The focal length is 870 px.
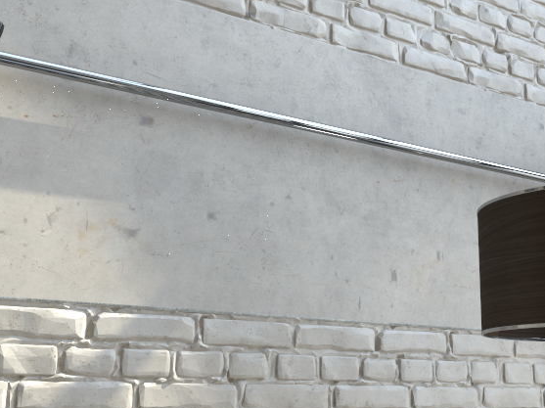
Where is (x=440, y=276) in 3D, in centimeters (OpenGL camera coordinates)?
(50, -21, -253)

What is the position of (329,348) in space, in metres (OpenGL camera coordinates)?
(0.15, -0.38, -2.28)

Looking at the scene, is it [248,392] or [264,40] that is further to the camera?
[264,40]

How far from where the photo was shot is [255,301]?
2.17 meters

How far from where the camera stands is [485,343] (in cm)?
258

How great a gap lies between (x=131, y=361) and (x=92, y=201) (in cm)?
37

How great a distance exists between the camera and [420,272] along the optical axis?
2487 millimetres

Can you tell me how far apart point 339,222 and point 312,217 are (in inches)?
3.5

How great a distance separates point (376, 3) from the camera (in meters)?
2.57

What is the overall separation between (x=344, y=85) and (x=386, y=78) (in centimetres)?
17

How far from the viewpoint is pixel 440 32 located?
2719 millimetres

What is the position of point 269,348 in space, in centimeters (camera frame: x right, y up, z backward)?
(-1, -36, -218)

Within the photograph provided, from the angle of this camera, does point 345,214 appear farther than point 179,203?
Yes

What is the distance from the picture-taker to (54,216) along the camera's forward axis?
1932 millimetres

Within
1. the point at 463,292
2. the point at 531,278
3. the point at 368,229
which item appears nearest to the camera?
the point at 531,278

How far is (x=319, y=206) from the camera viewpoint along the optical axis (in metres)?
2.33

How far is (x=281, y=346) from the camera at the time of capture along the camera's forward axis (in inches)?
86.4

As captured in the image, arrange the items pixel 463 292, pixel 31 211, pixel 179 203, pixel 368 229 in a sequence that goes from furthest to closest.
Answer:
pixel 463 292 > pixel 368 229 > pixel 179 203 > pixel 31 211

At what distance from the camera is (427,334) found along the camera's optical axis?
246cm

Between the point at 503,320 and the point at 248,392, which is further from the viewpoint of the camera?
the point at 248,392

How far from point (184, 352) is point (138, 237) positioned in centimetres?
29

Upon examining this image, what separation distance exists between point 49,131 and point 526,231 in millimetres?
1057

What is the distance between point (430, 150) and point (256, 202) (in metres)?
0.60
